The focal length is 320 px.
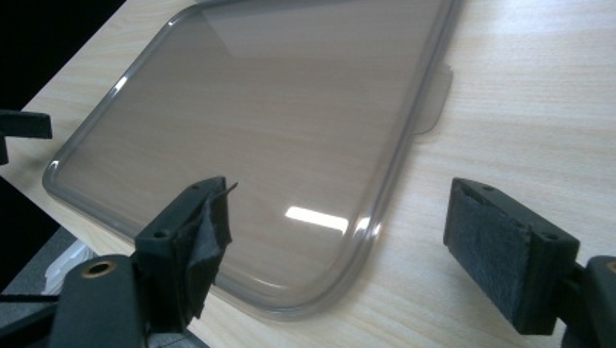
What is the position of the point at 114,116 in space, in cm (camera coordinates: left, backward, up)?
(18.5, -30.0, 5.5)

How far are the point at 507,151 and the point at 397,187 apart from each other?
0.046 metres

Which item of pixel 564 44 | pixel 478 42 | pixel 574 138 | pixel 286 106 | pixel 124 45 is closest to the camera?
pixel 574 138

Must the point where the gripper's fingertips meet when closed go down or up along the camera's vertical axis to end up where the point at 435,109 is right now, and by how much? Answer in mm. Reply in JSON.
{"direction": "up", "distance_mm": 38}

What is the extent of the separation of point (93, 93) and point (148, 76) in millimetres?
95

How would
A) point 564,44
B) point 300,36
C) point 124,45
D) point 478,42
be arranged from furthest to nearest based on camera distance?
point 124,45 → point 300,36 → point 478,42 → point 564,44

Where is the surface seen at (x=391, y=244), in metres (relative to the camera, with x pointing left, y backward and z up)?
(-0.035, -0.130, -0.029)

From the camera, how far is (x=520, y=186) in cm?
12.0

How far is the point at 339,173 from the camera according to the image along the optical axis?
0.158 m

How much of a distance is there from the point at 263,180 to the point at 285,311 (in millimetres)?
71

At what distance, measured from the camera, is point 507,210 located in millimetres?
65

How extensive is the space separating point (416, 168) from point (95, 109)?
33.4 cm

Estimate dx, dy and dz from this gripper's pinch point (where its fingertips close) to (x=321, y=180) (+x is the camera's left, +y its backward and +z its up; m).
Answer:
(0.002, -0.048, 0.003)

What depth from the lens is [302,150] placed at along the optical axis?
17.6 cm

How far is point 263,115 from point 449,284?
0.475ft

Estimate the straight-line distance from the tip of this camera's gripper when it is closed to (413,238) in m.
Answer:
0.042

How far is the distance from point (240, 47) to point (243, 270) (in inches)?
7.50

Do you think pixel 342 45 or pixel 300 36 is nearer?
pixel 342 45

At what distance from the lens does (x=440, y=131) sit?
0.478ft

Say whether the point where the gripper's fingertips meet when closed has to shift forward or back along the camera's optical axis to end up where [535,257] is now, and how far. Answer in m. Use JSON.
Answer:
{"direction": "back", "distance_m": 0.055}

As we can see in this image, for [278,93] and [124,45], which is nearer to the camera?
[278,93]

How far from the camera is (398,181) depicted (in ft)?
0.467

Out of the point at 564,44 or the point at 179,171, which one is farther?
the point at 179,171

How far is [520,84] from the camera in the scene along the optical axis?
14.1 centimetres

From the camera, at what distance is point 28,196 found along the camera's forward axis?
29.5cm

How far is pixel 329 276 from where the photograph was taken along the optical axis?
13.4 cm

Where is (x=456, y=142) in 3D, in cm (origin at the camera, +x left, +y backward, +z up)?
(-6.6, -14.0, 1.4)
